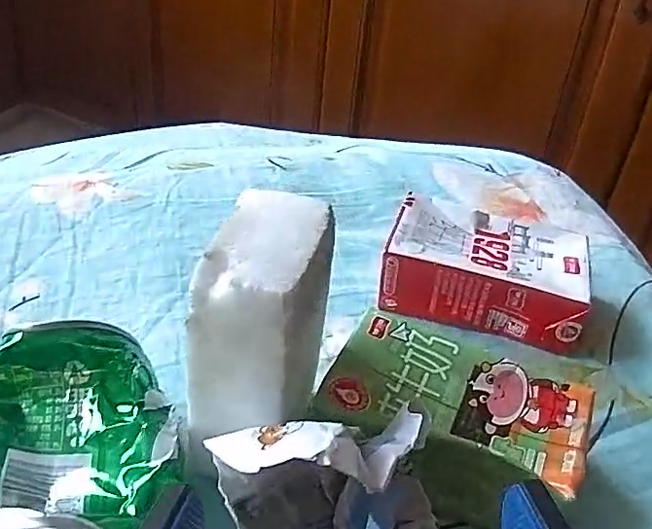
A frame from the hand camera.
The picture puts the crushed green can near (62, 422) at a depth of 16.8 centimetres.
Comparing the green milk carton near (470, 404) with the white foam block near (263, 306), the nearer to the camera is the white foam block.
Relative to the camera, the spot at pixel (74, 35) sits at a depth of 115.9 centimetres.
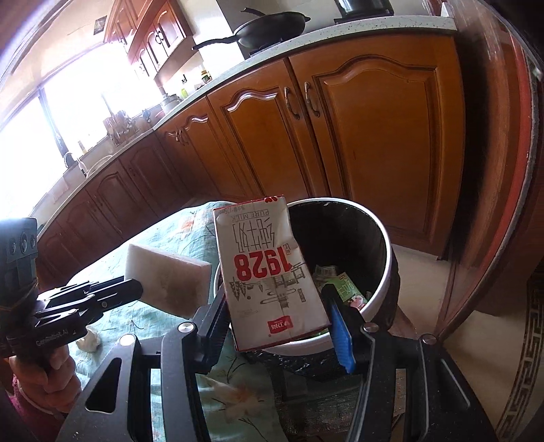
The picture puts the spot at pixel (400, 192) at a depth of 55.4 centimetres.
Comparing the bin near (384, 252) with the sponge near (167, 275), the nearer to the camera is the sponge.
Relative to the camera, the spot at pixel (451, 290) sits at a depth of 47.5 centimetres.
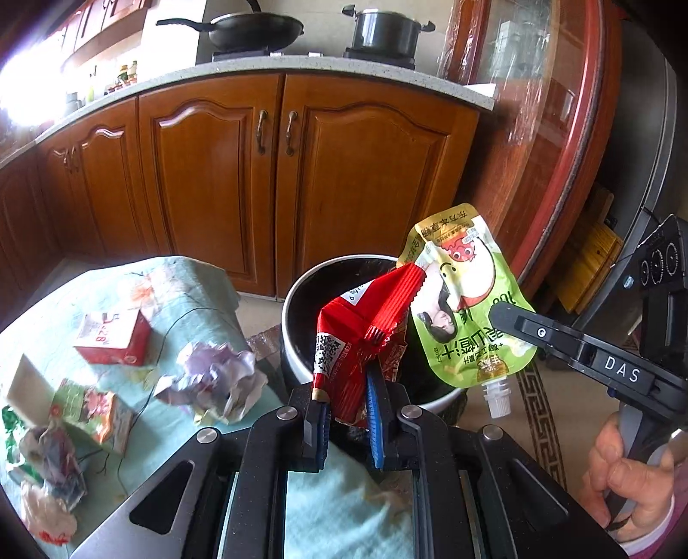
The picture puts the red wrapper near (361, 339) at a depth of 11.0 centimetres.
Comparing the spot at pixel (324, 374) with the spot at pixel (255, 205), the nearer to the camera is the spot at pixel (324, 374).
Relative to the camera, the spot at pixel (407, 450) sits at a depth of 6.7 centimetres.
